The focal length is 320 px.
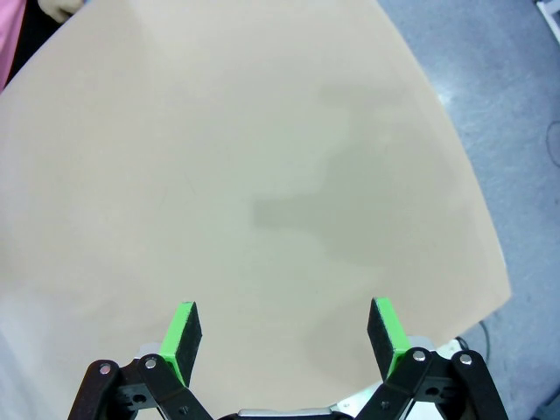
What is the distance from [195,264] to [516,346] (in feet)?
5.909

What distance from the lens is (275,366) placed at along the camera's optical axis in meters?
0.346

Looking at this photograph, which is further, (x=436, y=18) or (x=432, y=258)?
(x=436, y=18)

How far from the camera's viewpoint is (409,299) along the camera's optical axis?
12.87 inches

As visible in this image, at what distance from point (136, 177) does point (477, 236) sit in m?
0.381

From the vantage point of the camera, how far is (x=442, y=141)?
11.70 inches

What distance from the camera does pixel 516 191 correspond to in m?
1.168

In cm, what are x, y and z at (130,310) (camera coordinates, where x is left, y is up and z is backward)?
(17.8, -11.2, -34.0)

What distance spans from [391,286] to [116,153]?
0.331 metres

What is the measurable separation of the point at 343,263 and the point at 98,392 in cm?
27.8

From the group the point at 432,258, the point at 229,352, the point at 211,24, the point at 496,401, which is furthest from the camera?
the point at 229,352

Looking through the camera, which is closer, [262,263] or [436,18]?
[262,263]

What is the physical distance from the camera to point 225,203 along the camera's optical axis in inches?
12.42

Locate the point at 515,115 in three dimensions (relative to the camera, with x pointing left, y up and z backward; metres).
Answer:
(-1.073, 0.461, -1.114)

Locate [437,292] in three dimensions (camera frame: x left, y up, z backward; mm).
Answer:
(-179, -87, -325)

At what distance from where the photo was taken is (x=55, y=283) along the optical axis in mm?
340

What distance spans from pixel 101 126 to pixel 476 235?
43.8cm

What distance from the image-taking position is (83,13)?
28.1 centimetres

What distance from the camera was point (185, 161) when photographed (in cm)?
31.0

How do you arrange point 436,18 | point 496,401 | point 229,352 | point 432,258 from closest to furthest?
point 496,401 → point 432,258 → point 229,352 → point 436,18

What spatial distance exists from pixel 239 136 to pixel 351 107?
11.4cm

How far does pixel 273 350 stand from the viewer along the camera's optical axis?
1.122 feet

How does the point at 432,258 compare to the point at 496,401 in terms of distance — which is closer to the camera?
the point at 496,401
